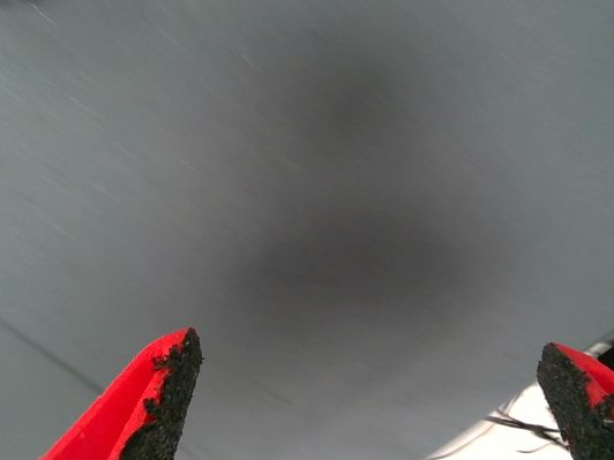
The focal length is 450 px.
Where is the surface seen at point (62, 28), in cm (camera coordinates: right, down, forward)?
(-7.1, -5.9, 13.6)

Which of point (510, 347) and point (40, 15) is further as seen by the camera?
point (510, 347)

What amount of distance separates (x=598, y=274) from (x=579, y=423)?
140mm

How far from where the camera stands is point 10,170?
148mm

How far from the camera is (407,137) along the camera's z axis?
0.16 metres

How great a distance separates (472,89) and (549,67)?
1.17 inches

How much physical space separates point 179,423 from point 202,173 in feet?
0.30

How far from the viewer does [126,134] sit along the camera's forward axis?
0.487 ft

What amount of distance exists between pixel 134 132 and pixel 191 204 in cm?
3.0

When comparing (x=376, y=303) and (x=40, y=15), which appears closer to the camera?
(x=40, y=15)

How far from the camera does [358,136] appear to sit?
0.518ft

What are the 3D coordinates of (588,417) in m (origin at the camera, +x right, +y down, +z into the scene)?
(0.049, 0.033, 0.074)

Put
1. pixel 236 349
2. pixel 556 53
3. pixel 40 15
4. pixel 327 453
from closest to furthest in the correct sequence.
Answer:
pixel 40 15 < pixel 556 53 < pixel 236 349 < pixel 327 453

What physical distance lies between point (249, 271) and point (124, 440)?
0.11 meters

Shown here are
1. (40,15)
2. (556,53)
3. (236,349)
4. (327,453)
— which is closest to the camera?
(40,15)

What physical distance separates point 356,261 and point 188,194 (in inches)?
2.64

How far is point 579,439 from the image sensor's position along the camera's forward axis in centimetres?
7.6

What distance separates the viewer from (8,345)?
0.17 meters

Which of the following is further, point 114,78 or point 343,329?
point 343,329

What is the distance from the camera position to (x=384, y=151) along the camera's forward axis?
0.16 m

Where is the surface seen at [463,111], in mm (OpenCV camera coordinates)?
(56, -43, 159)

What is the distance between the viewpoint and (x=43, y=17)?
13.5cm

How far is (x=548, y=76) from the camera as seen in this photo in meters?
0.16
